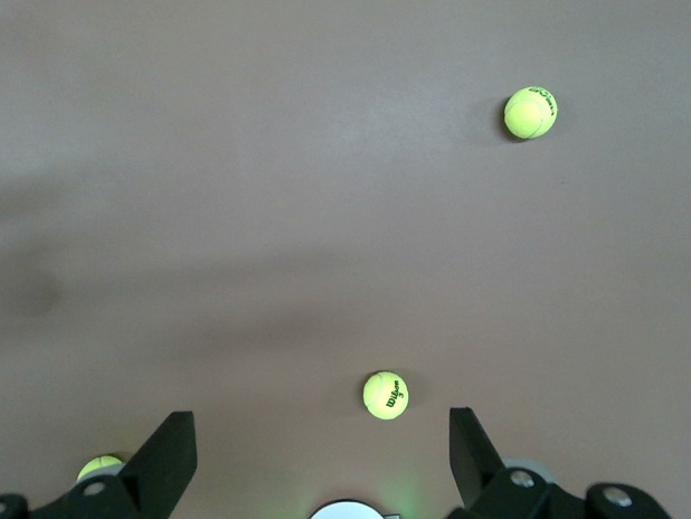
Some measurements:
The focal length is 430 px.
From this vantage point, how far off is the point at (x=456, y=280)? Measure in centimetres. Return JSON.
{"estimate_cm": 65.5}
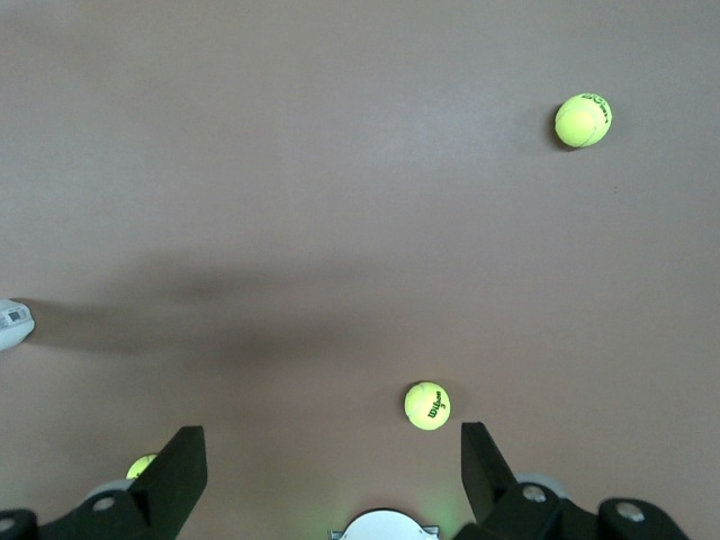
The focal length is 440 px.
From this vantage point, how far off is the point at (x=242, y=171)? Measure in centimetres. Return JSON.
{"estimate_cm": 63.3}
